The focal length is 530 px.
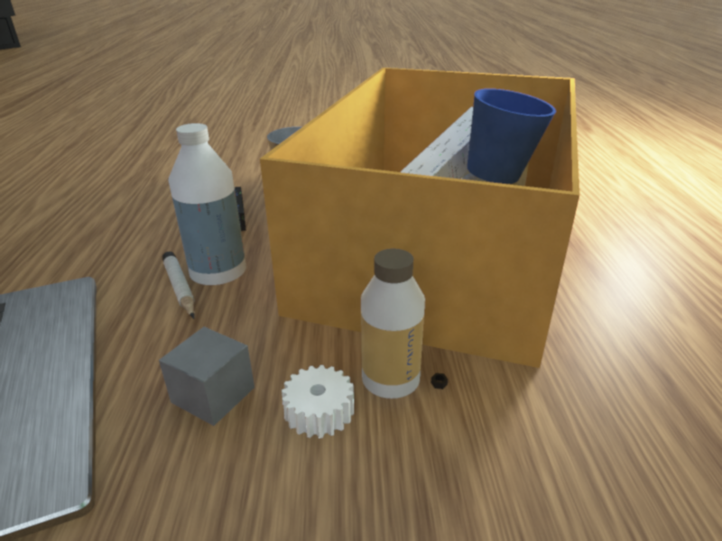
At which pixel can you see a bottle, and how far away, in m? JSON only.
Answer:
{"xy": [392, 326], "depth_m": 0.406}

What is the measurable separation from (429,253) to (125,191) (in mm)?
569

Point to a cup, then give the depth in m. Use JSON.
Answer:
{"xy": [504, 133], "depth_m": 0.563}

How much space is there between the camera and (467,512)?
35.9 cm

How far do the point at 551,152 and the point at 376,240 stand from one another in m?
0.403

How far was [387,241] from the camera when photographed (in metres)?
0.457

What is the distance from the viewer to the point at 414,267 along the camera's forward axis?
1.516ft

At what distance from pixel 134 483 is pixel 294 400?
12.7 centimetres

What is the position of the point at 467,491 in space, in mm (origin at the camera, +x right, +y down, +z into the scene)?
(75, 156, 372)

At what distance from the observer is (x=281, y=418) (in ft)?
1.410

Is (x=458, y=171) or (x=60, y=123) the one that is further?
(x=60, y=123)

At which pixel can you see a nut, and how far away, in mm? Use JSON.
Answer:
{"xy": [439, 383], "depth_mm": 452}

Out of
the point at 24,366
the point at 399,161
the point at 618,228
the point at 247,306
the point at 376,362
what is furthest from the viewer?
the point at 399,161

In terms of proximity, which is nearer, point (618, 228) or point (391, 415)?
point (391, 415)

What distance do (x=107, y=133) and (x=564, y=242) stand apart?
3.157 ft

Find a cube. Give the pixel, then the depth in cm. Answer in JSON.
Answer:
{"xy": [208, 374], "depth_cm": 40.4}

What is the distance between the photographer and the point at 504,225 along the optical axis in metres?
0.415

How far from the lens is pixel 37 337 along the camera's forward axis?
1.646ft

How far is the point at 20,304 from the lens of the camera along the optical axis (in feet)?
1.797

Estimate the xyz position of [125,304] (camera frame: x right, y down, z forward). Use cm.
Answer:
(-25.2, 3.6, 56.6)

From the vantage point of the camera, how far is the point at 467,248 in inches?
17.17
